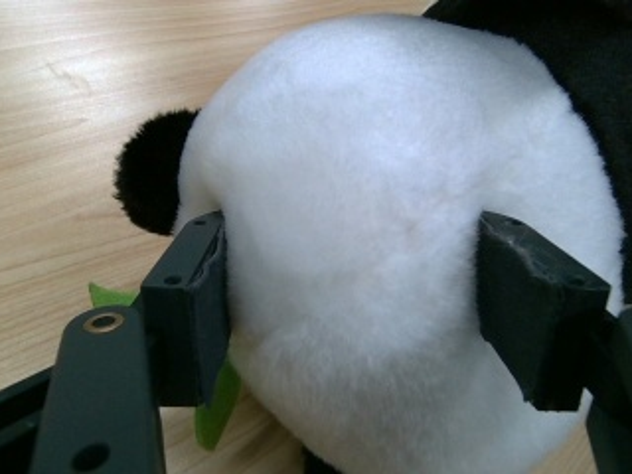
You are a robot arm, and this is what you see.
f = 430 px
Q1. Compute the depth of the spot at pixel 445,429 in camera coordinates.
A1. 0.103m

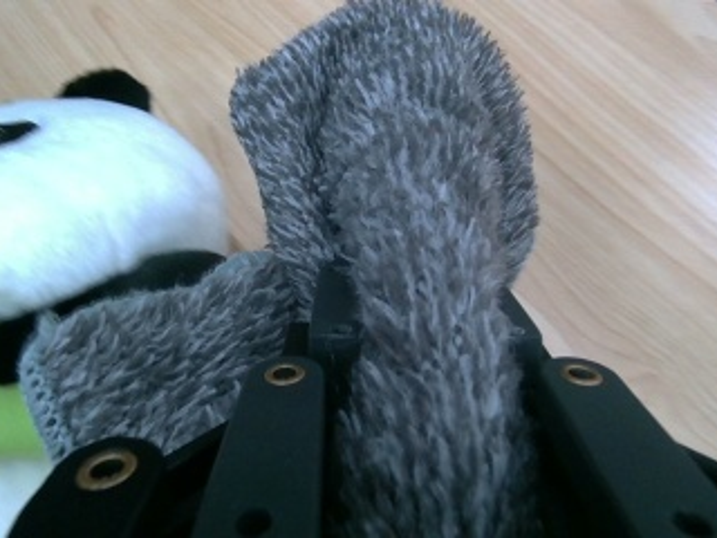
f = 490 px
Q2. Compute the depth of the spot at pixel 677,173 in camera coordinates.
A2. 0.226m

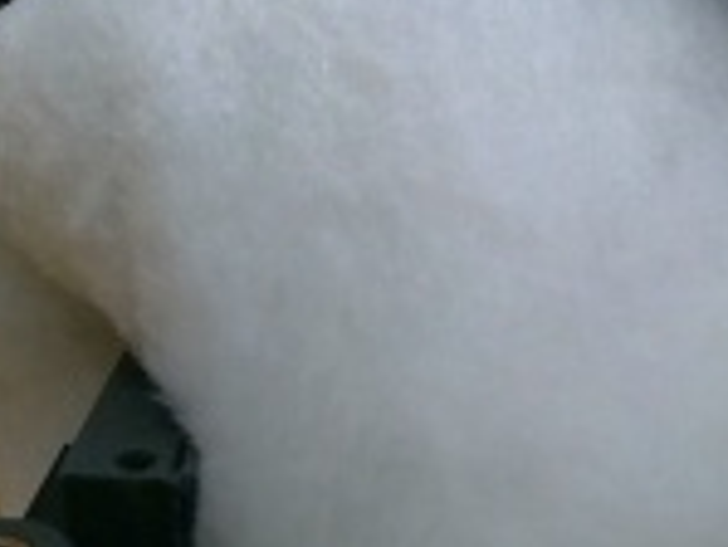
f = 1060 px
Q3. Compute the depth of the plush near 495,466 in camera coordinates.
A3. 0.079m

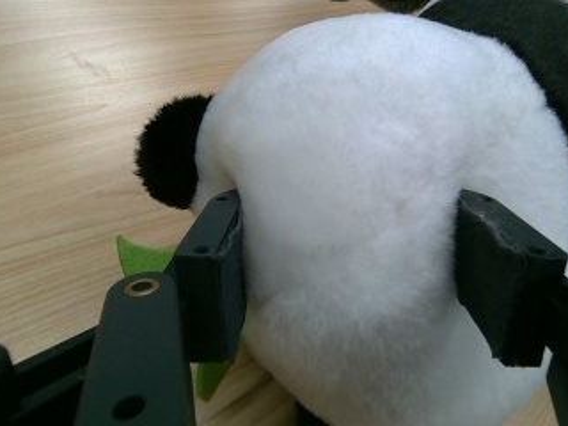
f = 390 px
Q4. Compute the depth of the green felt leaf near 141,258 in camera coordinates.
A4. 0.155m

